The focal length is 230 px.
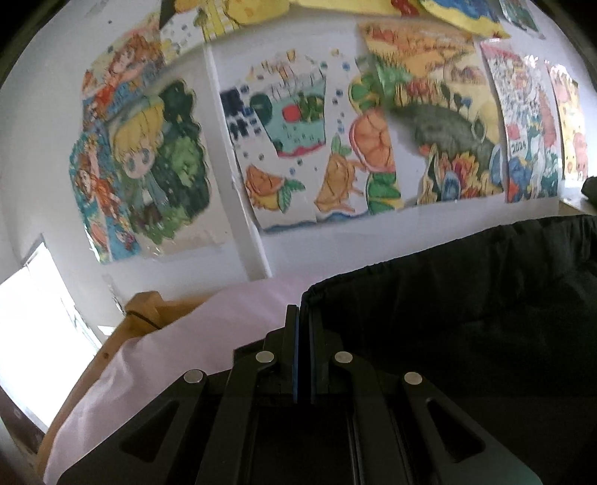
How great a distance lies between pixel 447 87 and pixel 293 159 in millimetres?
317

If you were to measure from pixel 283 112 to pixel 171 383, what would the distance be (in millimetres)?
412

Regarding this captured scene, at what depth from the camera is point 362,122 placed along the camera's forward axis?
316 millimetres

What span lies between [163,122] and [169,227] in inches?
8.28

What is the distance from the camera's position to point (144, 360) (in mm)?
239

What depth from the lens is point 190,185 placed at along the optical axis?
0.371 metres

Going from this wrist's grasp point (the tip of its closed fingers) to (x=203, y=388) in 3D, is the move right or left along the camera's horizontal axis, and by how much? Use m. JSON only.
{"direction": "left", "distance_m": 0.031}

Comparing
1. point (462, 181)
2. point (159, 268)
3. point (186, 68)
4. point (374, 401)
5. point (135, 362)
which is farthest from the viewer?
point (159, 268)

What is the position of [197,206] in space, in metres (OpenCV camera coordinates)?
(-0.186, -0.081, 0.386)

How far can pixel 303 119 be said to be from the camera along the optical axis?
319mm

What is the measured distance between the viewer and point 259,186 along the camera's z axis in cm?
36.1

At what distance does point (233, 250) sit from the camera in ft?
1.376

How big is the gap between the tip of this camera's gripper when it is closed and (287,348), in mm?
50

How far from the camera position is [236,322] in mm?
286

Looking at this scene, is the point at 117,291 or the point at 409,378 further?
the point at 117,291

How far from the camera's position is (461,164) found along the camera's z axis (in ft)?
1.065

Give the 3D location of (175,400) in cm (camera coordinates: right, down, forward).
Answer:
(-3.8, 4.6, 5.2)

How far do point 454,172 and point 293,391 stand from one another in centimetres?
43.9

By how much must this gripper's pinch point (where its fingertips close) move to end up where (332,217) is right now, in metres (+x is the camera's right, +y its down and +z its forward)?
(0.056, -0.089, 0.247)

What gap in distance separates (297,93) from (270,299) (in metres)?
0.322

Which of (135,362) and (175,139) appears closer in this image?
(135,362)

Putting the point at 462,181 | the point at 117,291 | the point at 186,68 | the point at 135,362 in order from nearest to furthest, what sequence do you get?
the point at 135,362
the point at 186,68
the point at 462,181
the point at 117,291

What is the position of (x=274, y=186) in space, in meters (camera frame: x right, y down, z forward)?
(-0.040, -0.103, 0.359)

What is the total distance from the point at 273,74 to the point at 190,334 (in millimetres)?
414

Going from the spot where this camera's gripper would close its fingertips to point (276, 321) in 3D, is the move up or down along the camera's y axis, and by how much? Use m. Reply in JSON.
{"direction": "down", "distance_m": 0.055}

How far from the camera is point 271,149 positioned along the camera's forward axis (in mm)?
339

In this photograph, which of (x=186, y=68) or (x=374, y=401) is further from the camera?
(x=186, y=68)
